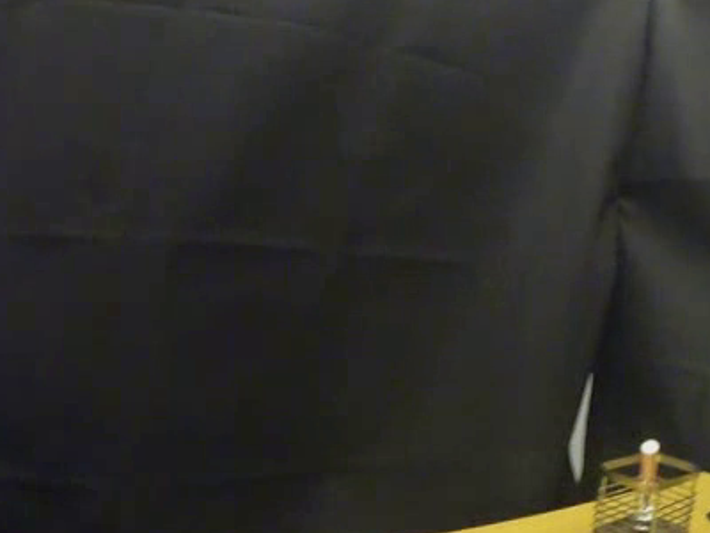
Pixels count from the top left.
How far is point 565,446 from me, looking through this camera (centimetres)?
90.9cm
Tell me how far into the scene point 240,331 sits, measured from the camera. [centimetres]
81.0cm
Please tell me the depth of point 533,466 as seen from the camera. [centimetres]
89.3cm
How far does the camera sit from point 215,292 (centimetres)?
80.6cm
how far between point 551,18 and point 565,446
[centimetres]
91.6cm
